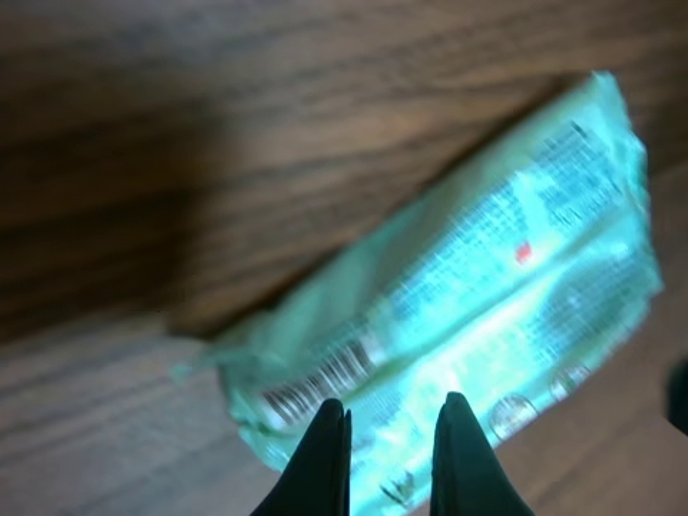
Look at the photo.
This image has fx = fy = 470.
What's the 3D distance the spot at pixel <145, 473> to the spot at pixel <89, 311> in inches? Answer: Around 1.7 inches, point to point.
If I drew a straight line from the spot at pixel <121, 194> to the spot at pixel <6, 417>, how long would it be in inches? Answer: ~2.0 inches
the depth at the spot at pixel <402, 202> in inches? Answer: Roughly 4.8 inches.
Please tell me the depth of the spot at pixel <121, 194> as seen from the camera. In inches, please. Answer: The spot at pixel <121, 194> sits about 3.7 inches away.
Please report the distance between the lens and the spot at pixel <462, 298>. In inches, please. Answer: I'd estimate 4.4 inches.
